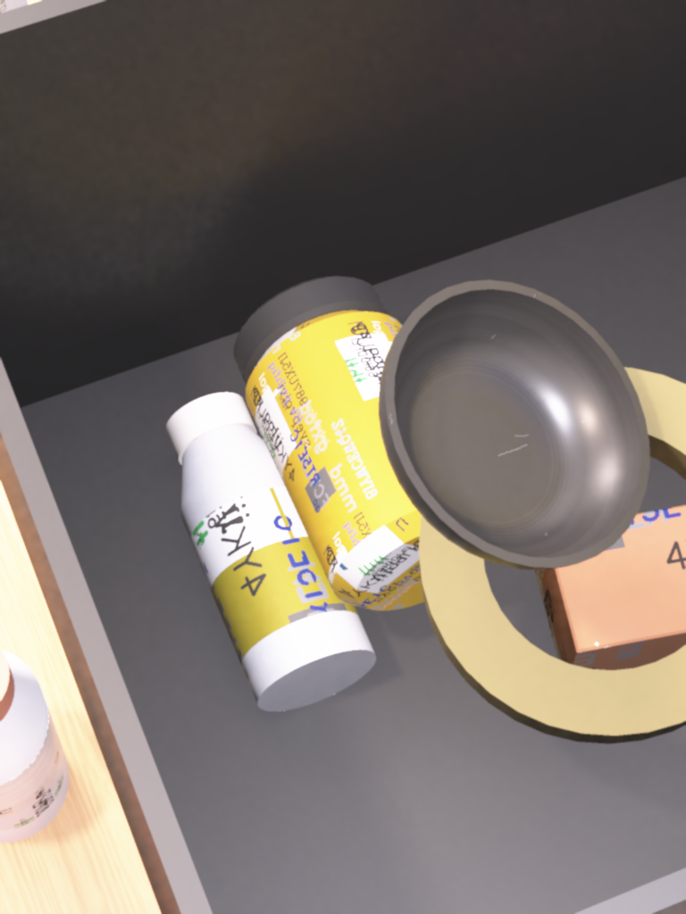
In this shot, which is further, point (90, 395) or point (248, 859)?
point (90, 395)

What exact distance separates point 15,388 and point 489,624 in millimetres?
224

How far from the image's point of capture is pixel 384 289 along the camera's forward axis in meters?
0.806

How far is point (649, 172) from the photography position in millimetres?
815

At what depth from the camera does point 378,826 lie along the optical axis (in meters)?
0.716

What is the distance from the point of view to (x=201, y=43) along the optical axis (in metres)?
0.631

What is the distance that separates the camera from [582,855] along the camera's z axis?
71.2 centimetres

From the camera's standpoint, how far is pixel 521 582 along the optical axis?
2.477 ft

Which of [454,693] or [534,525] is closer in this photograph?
[534,525]

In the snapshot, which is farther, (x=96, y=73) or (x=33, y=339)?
(x=33, y=339)

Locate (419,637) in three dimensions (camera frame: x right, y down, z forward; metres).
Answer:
(0.027, 0.064, 0.745)

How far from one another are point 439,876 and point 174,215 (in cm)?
24.0

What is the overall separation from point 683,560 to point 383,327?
0.427 feet

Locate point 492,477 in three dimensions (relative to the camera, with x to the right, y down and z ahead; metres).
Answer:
(0.045, 0.006, 0.632)

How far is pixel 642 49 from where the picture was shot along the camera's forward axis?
734mm

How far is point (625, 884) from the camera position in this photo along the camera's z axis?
2.323 feet

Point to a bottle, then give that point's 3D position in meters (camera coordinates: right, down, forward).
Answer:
[262, 560], at (-0.027, 0.035, 0.710)

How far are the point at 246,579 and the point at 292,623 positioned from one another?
0.92 inches
